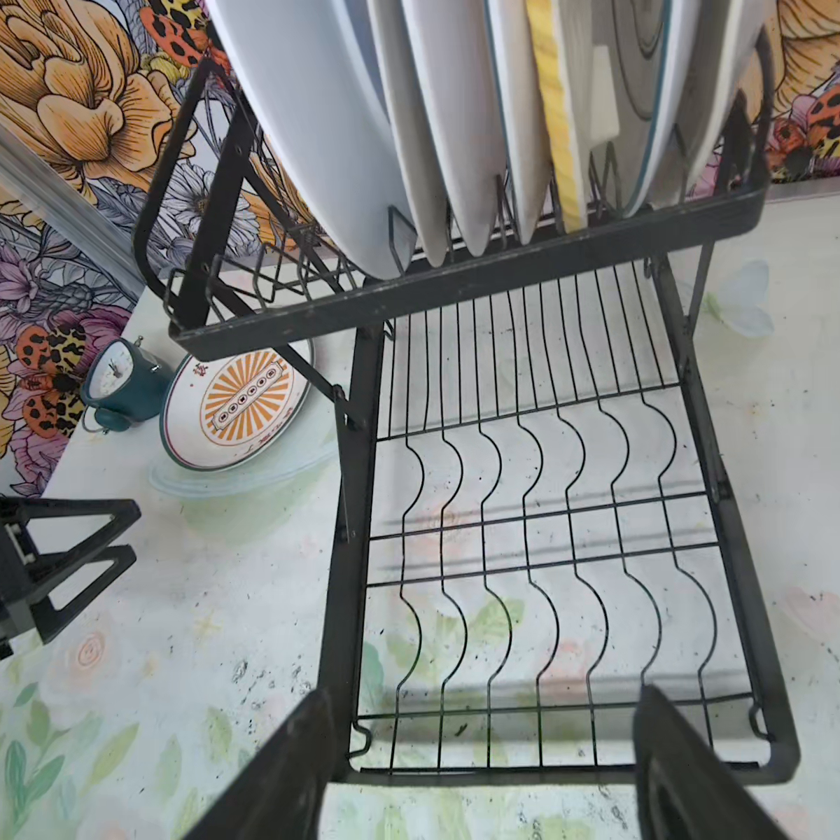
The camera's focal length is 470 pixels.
Question: Lateral shift needed to align the end effector with the white plate at (282, 39) in cm?
Answer: The lateral offset of the white plate at (282, 39) from the gripper fingertips is 5.8 centimeters left.

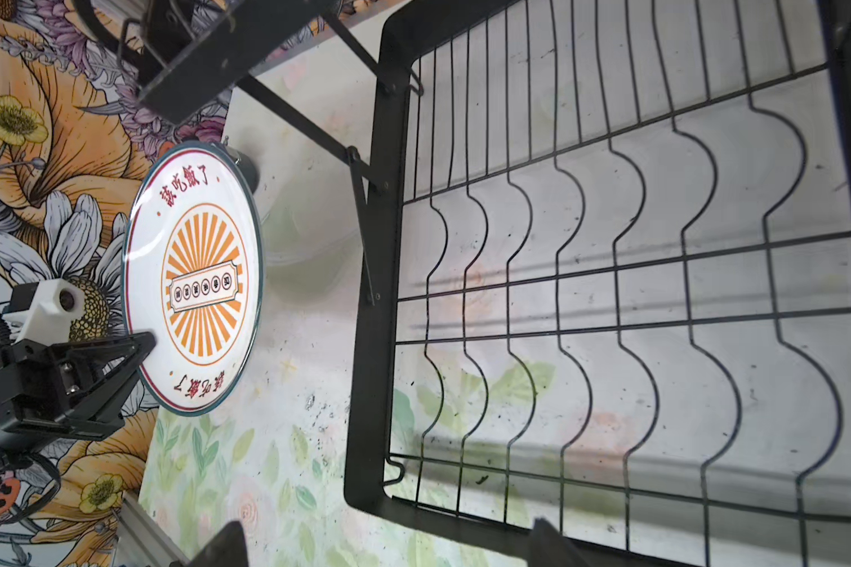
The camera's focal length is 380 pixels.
Question: Lateral shift needed to align the end effector with the plate at (191, 257) in cm?
Answer: The lateral offset of the plate at (191, 257) from the gripper fingertips is 15.6 centimeters left.

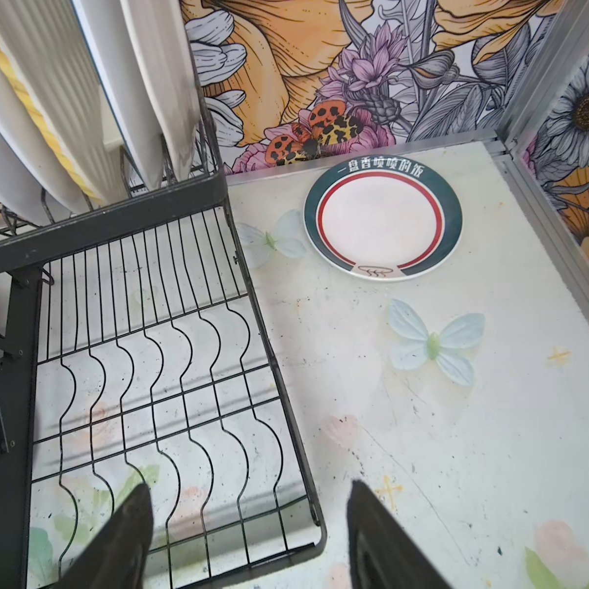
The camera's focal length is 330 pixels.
Question: Lateral shift needed to align the end effector with the dish rack at (138, 383) in cm?
Answer: The lateral offset of the dish rack at (138, 383) from the gripper fingertips is 12.6 centimeters left.

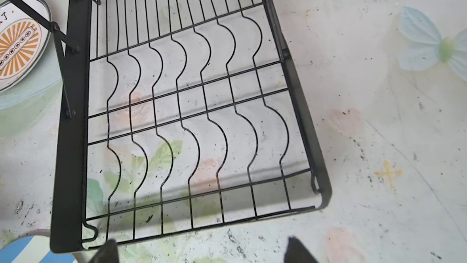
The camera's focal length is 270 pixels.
Question: Lateral shift needed to align the end effector with the dish rack at (188, 145) in cm?
Answer: The lateral offset of the dish rack at (188, 145) from the gripper fingertips is 1.2 centimeters left.

